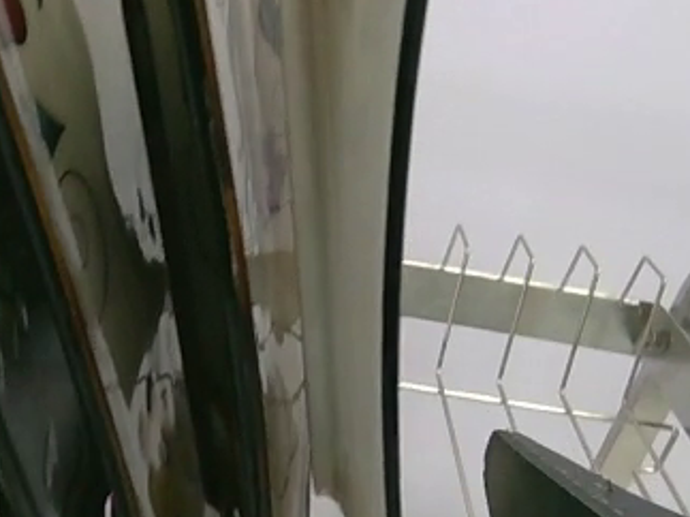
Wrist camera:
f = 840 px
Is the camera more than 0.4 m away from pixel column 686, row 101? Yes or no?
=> yes
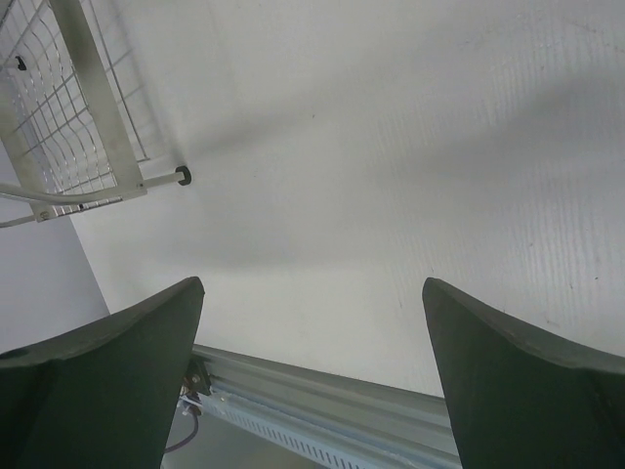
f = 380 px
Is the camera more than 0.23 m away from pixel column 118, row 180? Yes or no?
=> yes
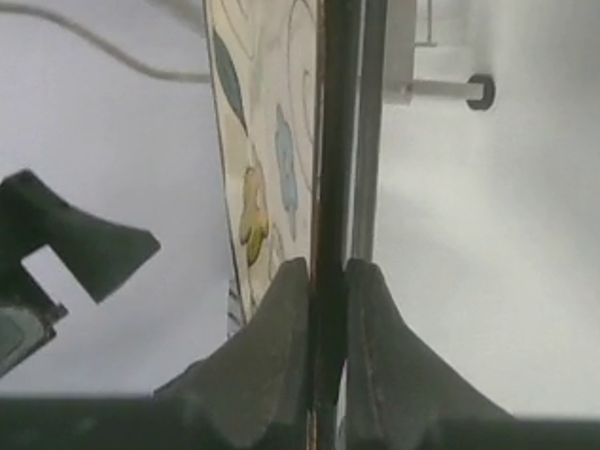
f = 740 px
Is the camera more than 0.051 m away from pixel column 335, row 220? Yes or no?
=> yes
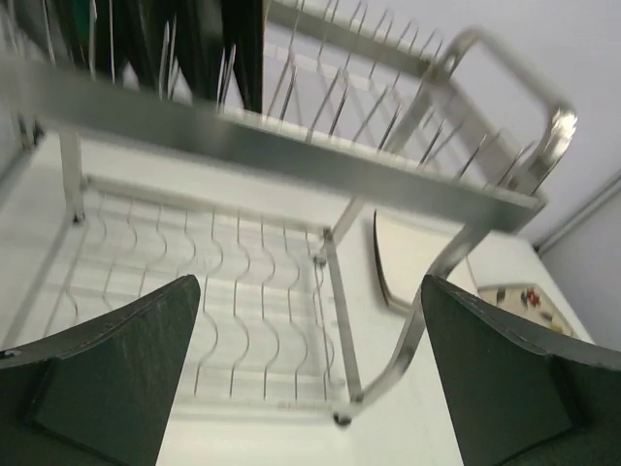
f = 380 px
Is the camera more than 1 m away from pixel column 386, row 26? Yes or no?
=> no
